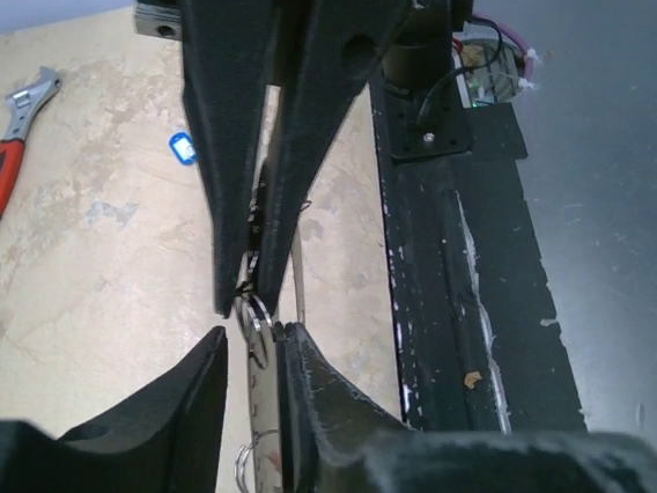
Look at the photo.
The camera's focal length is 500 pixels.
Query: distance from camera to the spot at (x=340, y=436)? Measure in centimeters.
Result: 7.5 cm
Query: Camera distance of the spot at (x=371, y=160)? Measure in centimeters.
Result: 46.5 cm
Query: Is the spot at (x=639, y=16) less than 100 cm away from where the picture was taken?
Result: yes
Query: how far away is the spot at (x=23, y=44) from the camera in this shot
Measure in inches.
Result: 25.8 in
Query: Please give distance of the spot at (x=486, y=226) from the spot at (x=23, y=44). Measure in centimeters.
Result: 65.9 cm
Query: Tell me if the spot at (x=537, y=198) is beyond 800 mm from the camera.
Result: no
